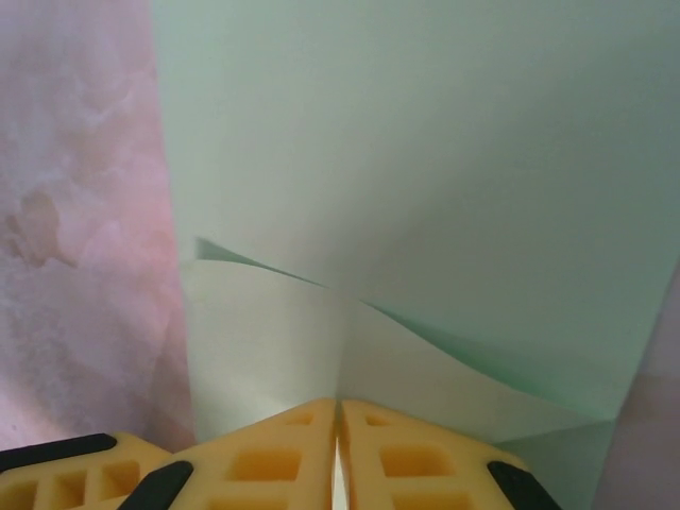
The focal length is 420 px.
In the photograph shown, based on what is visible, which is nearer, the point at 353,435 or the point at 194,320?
the point at 353,435

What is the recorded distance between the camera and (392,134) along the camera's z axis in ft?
0.230

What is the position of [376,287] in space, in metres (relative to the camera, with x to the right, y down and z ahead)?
(0.007, 0.005, 0.079)

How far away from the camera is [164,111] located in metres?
0.098

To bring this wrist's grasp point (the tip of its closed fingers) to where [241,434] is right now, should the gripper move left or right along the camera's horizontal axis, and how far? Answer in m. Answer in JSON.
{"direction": "left", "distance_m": 0.018}

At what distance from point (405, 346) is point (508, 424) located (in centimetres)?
2.2

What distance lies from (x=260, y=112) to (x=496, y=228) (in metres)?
0.050

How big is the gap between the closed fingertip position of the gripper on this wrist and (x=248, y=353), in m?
0.028

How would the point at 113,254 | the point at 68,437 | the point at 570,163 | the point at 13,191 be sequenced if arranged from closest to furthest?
the point at 570,163, the point at 113,254, the point at 13,191, the point at 68,437

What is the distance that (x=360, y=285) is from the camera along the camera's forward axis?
8.0 centimetres

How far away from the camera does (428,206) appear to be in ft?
0.229

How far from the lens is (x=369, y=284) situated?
7.9 cm

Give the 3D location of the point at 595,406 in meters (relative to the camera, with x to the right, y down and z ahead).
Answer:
(0.040, 0.023, 0.065)

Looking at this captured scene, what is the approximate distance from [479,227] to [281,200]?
0.040m

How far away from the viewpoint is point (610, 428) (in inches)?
2.55

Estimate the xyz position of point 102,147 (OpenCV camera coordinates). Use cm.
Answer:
(-6.5, -3.1, 11.4)

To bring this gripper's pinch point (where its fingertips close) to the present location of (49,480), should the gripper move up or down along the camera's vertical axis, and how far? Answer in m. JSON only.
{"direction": "down", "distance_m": 0.021}

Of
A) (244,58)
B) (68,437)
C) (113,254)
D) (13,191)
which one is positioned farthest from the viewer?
(68,437)

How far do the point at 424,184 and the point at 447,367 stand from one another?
0.107ft

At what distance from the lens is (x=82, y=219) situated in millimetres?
128

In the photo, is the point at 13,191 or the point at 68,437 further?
the point at 68,437

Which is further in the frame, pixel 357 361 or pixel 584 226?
pixel 357 361

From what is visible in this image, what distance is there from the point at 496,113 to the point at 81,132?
0.112m

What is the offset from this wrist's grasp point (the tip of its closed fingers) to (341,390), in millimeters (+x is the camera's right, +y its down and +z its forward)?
(0, -7, -4)

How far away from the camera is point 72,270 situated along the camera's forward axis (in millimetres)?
139

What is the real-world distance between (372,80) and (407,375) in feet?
0.176

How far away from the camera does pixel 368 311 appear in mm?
81
